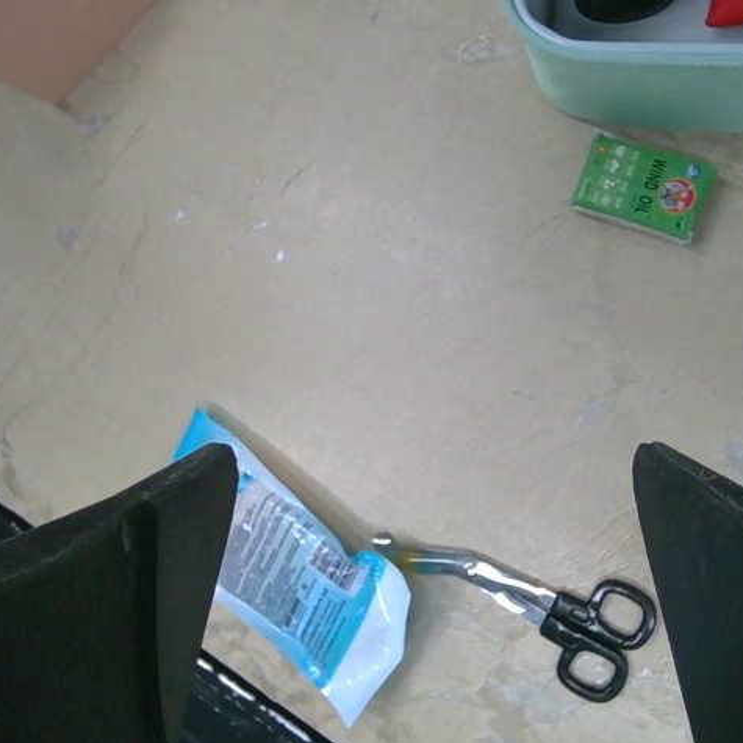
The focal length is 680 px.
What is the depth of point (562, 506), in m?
0.339
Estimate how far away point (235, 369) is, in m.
0.389
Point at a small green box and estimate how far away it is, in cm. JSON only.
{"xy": [645, 186], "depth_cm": 30.3}
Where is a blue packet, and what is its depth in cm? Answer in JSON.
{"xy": [297, 571], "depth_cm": 35.9}
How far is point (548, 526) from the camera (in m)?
0.341
